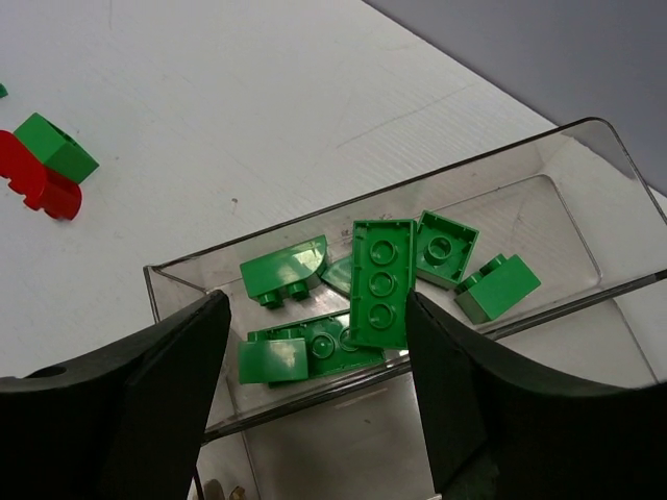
Work out which of the spot at column 298, row 469 and the spot at column 245, row 220 is closer to the camera. Reply in plain English.

Pretty sure it's the spot at column 298, row 469.

Is the spot at column 606, row 358 more than 20 in from where the picture was taken?

No.

What depth would a depth sensor at the camera report for the spot at column 69, row 103, in inches? No need to be exact. Reply in plain English.

About 11 in.

Which one is more distant from the lens: the spot at column 82, row 415 or the spot at column 549, row 280? Reply in plain English.

My answer is the spot at column 549, row 280.

I need to know if the spot at column 487, row 485 is closer than 6 in to the camera.

Yes.

